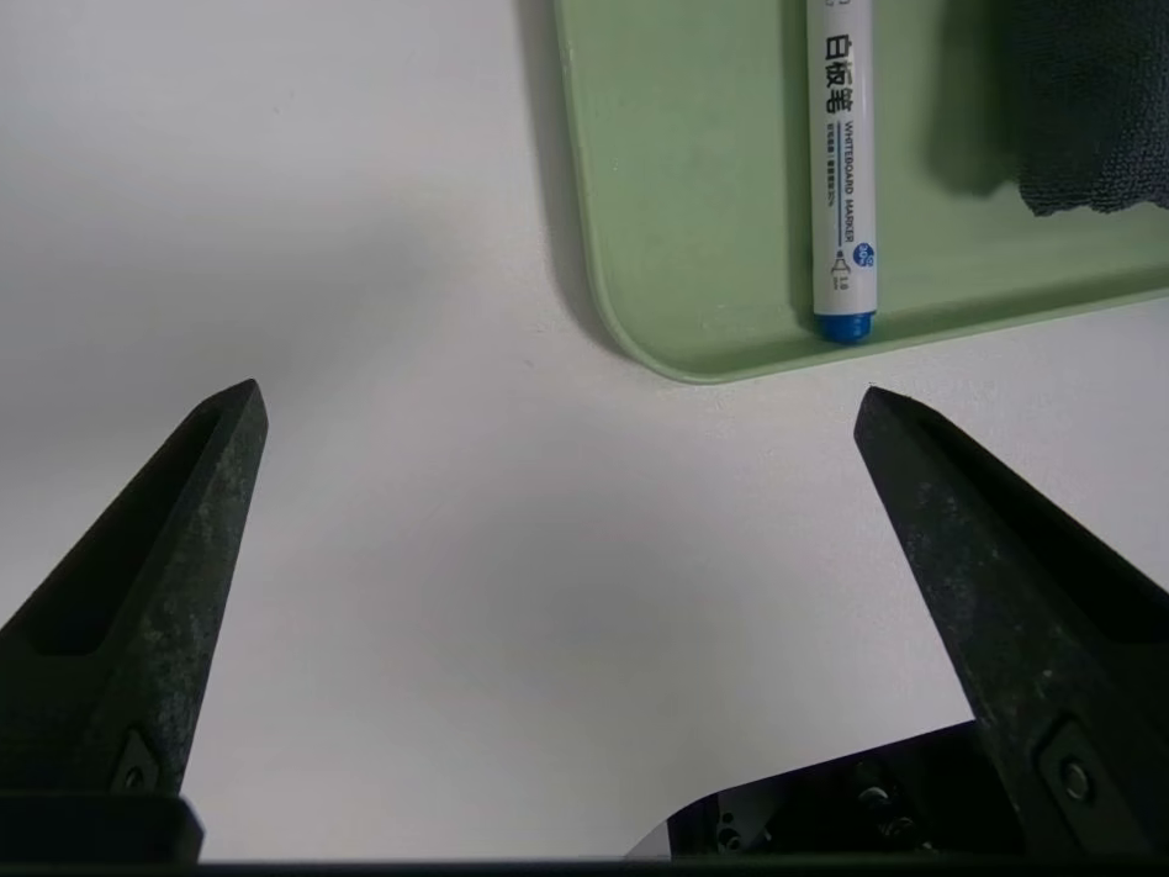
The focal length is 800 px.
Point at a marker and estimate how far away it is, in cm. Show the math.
Position in the image: (836, 126)
Edge pixels: (812, 166), (873, 165)
Span in pixels = √((873 − 812)² + (166 − 165)²) = 61 px
Physical span ≈ 1.5 cm
Distance from the camera = focal length × physical span ÷ span in pixels = 800 × 1.5 ÷ 61 = 19.7 cm
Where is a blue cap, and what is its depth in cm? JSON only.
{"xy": [847, 329], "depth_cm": 21.9}
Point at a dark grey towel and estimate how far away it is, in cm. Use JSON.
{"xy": [1148, 64], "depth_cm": 18.2}
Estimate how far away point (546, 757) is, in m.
0.248
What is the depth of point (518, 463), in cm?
22.6
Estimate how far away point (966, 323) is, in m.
0.237
